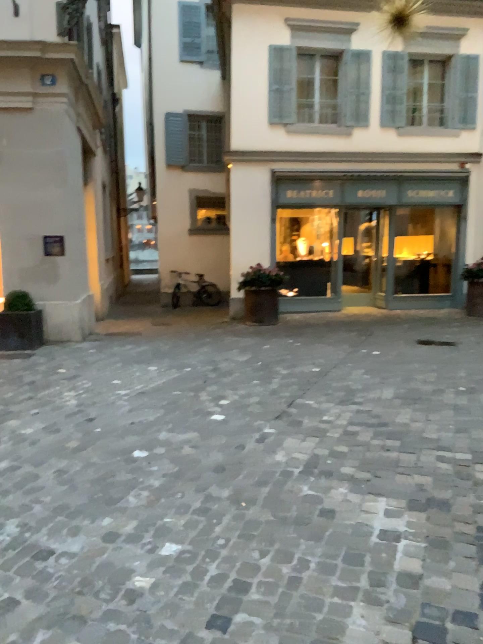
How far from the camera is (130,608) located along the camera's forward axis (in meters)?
2.02

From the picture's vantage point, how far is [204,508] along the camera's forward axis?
2.75 metres

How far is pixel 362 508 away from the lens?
2707mm

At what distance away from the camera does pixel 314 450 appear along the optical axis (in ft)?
11.4

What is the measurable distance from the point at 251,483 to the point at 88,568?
1040mm

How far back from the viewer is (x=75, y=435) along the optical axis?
378 centimetres

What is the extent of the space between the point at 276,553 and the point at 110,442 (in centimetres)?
166

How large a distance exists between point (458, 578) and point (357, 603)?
1.50ft

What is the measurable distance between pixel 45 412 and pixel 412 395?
3052 millimetres

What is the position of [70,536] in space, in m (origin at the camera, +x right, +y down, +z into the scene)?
(-0.79, 1.03, 2.51)

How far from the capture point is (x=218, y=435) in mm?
3752

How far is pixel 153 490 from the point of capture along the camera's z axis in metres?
2.94

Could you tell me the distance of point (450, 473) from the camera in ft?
10.1

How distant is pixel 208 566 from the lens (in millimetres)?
2266

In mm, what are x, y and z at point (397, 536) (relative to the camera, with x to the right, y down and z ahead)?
(717, 1010, 2457)

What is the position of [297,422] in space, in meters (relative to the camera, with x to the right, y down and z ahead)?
(0.42, 0.80, 4.00)
